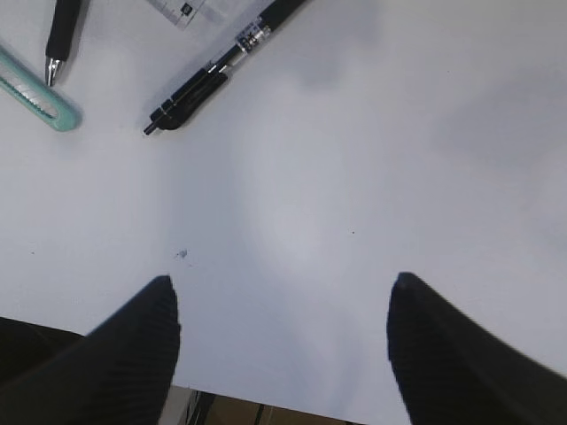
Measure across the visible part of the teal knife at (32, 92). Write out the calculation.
Actual span ~ 1.6 cm
Edge pixels: (23, 104), (42, 81)
Span in pixels = sqrt((42 - 23)**2 + (104 - 81)**2) = 30 px
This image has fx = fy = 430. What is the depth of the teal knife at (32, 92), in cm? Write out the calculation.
Distance = focal length * actual span / span in pixels = 430 * 1.6 / 30 = 22.9 cm
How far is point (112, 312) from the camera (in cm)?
29.2
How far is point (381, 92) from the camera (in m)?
0.263
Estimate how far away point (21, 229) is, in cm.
27.5
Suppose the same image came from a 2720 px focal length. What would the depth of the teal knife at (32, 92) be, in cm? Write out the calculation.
Distance = focal length * actual span / span in pixels = 2720 * 1.6 / 30 = 145.1 cm
